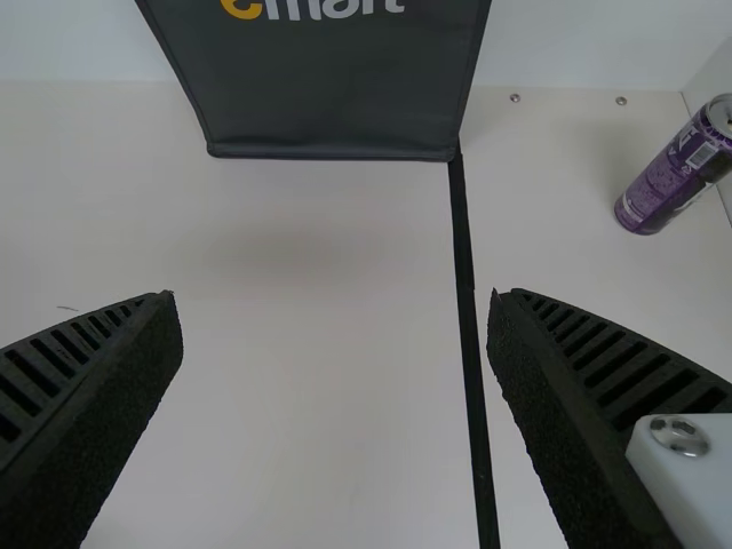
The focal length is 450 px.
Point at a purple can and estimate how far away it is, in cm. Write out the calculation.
Pixel: (694, 160)
Edge pixels: (665, 149), (707, 188)
Size in the image = √((707 − 665)² + (188 − 149)²) = 57 px
Actual size ≈ 5.3 cm
Depth = focal length × actual size ÷ size in the image = 450 × 5.3 ÷ 57 = 41.8 cm
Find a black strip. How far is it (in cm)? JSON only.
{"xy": [459, 200], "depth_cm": 52.0}
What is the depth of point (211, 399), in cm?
42.2
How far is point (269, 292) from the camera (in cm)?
46.9
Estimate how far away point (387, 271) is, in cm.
48.1
